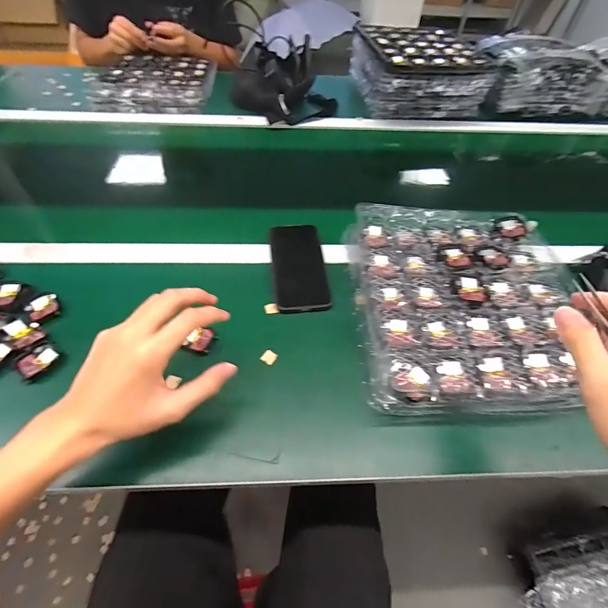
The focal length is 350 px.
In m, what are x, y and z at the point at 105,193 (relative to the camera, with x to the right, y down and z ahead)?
(-0.621, -0.345, 1.089)

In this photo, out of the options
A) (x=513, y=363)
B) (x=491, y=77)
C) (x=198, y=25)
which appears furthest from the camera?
(x=198, y=25)

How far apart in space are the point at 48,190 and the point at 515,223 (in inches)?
45.61

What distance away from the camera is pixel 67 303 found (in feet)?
1.488

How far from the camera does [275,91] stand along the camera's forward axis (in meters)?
0.794

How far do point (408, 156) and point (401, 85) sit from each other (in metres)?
0.240

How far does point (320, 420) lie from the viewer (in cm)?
40.5

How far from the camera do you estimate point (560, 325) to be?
0.917 feet

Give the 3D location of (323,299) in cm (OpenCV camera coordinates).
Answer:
(2.6, -0.6, 47.6)

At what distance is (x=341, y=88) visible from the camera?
0.937 m

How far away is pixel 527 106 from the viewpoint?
0.865 m

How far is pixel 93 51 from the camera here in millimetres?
1073

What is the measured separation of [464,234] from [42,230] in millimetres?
932

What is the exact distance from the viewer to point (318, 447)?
0.393m

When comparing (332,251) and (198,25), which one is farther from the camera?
(198,25)

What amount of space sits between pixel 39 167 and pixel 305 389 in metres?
0.988

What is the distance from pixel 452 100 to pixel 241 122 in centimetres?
50.1

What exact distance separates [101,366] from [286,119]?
2.257ft

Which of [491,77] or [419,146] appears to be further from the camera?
[419,146]

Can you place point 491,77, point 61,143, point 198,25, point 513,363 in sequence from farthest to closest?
point 198,25, point 61,143, point 491,77, point 513,363

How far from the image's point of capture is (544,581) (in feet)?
2.664

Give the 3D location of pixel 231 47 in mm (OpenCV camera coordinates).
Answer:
(-239, -844, 1148)
